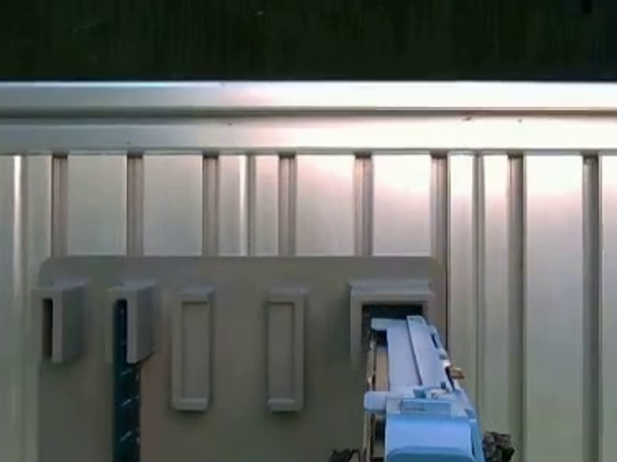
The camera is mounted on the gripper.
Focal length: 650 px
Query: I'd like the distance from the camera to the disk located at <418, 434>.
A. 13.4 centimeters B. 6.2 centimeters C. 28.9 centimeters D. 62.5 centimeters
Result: A
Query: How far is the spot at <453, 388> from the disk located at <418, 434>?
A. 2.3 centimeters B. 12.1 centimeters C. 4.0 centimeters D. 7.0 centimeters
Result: C
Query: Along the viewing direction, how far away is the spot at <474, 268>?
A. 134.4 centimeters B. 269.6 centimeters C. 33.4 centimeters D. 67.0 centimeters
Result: C
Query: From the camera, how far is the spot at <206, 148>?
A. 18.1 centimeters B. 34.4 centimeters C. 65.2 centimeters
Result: B
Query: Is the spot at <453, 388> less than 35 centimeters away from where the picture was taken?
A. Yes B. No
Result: A
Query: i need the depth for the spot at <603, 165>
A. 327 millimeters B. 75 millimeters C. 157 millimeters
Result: A
